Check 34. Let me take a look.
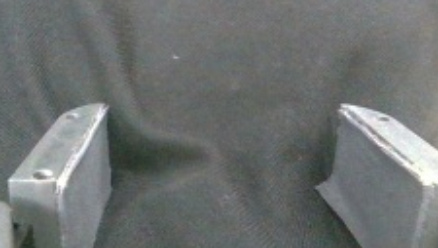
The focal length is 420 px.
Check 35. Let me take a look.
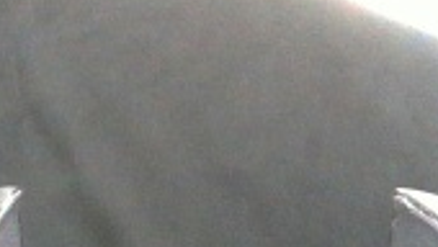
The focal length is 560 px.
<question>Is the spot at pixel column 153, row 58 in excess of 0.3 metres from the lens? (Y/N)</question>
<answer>N</answer>
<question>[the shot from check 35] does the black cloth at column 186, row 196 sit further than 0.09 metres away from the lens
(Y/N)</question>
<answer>Y</answer>
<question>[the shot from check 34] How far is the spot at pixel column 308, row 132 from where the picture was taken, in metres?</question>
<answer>around 0.123 metres</answer>
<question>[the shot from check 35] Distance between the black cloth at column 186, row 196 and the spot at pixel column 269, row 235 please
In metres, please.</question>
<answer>around 0.028 metres</answer>
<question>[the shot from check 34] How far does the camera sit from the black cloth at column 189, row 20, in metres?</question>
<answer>around 0.144 metres</answer>
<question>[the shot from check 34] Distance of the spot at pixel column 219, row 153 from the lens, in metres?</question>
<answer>around 0.116 metres</answer>
